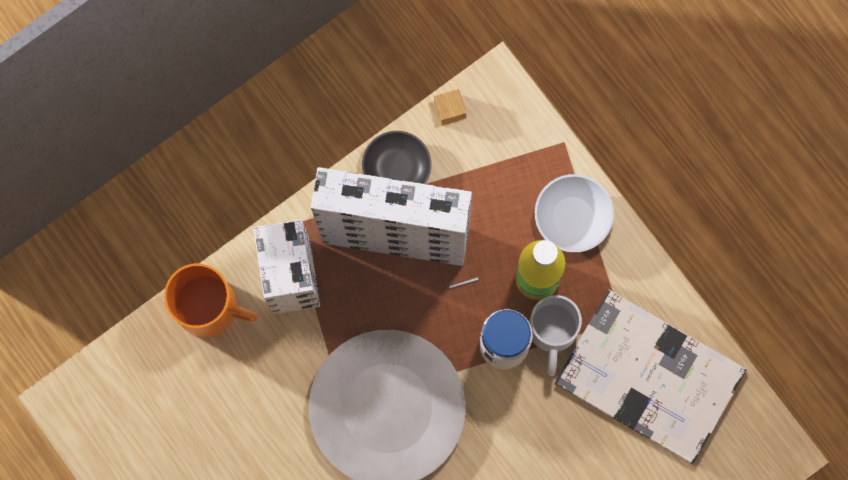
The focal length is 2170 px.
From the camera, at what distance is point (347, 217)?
2.696m

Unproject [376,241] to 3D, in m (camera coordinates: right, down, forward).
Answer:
(-0.063, 0.002, 2.853)

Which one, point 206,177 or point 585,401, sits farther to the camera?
point 206,177

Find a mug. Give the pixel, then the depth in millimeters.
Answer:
(203, 301), 2938 millimeters

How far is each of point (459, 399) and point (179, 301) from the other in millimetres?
402

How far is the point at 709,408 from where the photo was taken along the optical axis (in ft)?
9.495

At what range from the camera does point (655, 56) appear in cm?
370.4

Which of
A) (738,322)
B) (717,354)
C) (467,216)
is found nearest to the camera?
(467,216)

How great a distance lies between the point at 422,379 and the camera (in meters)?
2.916

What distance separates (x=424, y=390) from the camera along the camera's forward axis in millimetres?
2915

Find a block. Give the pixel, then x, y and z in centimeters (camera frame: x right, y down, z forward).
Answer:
(450,107), at (3.6, -18.0, 294.4)

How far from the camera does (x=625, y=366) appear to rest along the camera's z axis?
290.4 cm

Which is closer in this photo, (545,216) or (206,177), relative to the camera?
(545,216)

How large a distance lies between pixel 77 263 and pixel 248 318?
840 mm

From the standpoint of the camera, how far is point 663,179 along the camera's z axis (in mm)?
3671

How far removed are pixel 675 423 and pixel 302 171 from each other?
1.022 metres

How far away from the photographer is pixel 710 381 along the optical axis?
9.513 feet

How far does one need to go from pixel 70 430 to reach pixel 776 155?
137.4 cm

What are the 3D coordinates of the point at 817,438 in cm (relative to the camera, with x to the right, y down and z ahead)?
(65.3, 33.0, 360.0)
